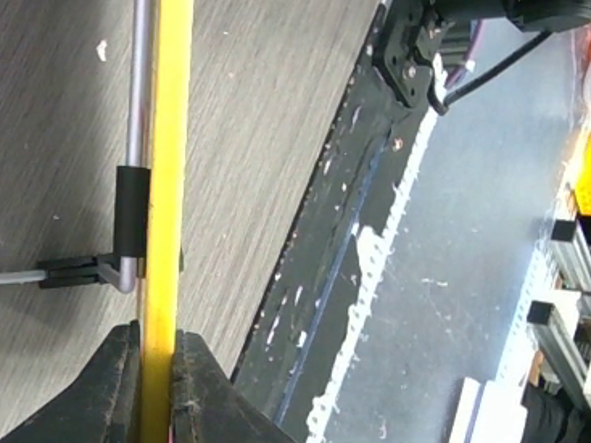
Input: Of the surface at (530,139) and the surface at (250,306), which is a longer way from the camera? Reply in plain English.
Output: That's the surface at (530,139).
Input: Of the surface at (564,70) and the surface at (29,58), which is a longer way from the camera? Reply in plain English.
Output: That's the surface at (564,70).
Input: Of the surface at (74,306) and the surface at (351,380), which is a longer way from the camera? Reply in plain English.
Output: That's the surface at (351,380).
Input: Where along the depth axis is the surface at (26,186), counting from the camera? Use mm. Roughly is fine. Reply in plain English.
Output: 296 mm, roughly.
